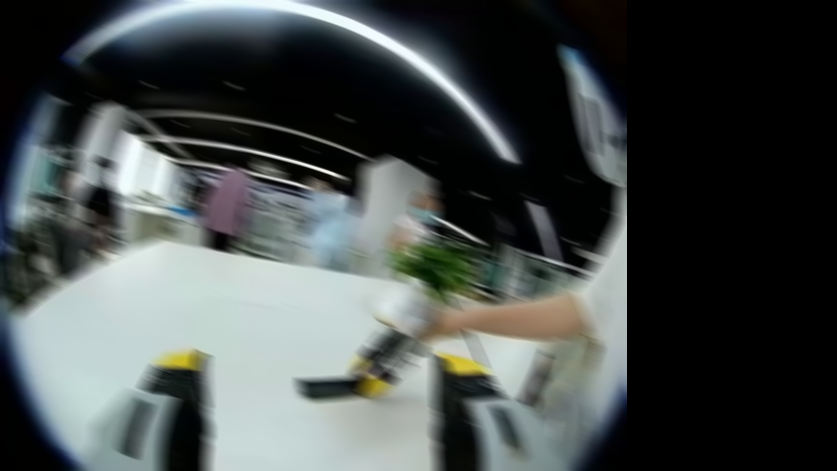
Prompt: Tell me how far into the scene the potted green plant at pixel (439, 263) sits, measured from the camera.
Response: 65 cm

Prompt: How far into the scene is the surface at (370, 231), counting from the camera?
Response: 289 cm

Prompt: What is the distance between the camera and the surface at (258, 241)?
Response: 231 cm

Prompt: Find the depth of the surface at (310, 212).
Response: 169 cm

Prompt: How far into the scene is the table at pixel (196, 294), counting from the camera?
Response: 47 cm

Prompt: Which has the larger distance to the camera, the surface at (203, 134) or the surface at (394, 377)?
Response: the surface at (203, 134)

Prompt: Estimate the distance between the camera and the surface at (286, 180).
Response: 424 cm

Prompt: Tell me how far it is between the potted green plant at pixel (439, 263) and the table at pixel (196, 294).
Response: 78 cm

